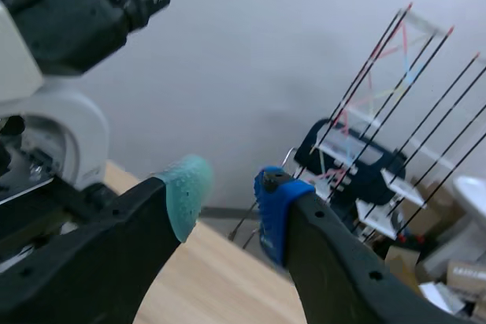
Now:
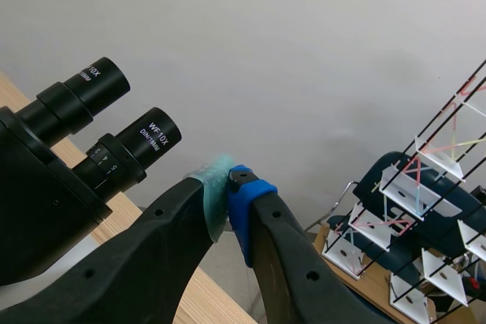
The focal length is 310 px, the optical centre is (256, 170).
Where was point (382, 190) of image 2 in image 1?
[318, 146]
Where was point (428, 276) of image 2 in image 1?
[363, 218]
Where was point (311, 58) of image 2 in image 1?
[245, 36]
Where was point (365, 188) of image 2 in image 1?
[303, 153]
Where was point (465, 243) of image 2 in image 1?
[388, 183]
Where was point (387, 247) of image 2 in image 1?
[327, 197]
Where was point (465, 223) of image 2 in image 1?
[386, 169]
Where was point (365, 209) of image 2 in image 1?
[304, 169]
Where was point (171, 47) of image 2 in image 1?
hidden
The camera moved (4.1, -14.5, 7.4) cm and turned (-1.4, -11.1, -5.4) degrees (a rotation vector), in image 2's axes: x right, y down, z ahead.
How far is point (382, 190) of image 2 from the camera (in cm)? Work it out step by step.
Same point in image 1: (318, 146)
Lens distortion: small
With the camera's turn undone = (318, 146) rotated by (1.4, 11.1, 5.4) degrees = (386, 146)
Parallax in y = 146 - 190 = -44 px
Pixels from centre = 146 - 170 = -24 px
Depth = (focal length × move down - pixels from centre × move ahead) / parallax = (310 × (-14.5) - (-24) × 7.4) / (-44) = (-4495 - (-177.6)) / (-44) = -4317.4 / (-44) = 98.1 cm
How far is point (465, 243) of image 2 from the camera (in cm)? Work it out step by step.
Same point in image 1: (388, 183)
Lens distortion: small
With the camera's turn undone = (388, 183) rotated by (1.4, 11.1, 5.4) degrees = (464, 193)
Parallax in y = 193 - 243 = -50 px
Pixels from centre = 193 - 170 = 23 px
Depth = (focal length × move down - pixels from centre × move ahead) / parallax = (310 × (-14.5) - 23 × 7.4) / (-50) = (-4495 - 170.2) / (-50) = -4665.2 / (-50) = 93.3 cm
